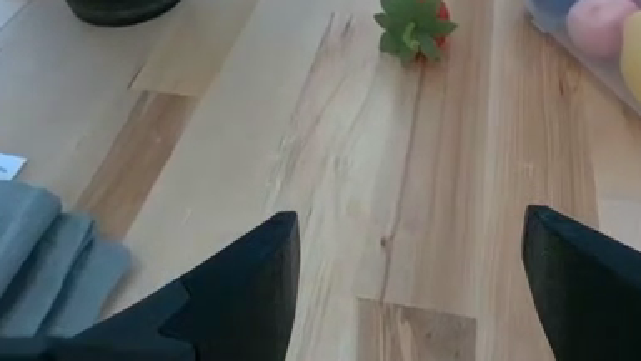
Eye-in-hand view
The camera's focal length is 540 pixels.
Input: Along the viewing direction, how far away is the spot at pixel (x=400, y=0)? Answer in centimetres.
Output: ~24.4 centimetres
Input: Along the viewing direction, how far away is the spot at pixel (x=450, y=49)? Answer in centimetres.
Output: ~26.8 centimetres
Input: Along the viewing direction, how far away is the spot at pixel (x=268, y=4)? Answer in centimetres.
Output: ~30.1 centimetres
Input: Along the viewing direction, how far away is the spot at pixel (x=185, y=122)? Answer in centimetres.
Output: ~24.6 centimetres
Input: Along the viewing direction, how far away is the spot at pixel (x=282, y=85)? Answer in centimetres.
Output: ~25.8 centimetres
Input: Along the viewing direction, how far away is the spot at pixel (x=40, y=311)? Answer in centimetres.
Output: ~18.1 centimetres
